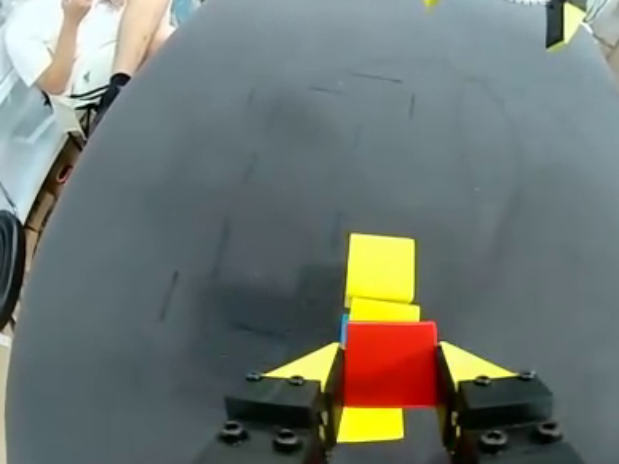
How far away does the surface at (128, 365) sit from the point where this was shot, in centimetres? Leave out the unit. 22.2
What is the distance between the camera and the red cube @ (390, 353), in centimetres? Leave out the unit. 10.1
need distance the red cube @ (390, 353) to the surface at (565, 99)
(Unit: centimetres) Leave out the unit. 41.7
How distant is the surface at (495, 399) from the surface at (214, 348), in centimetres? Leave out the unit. 20.2
